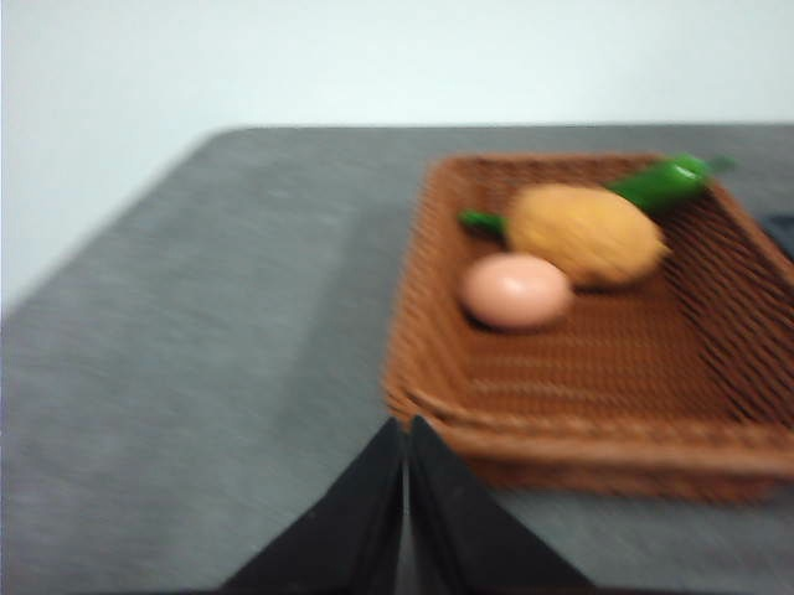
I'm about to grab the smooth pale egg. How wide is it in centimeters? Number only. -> 4.3
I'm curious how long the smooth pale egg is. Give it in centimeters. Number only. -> 6.3
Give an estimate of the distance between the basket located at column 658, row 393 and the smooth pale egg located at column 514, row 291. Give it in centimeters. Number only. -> 8.9
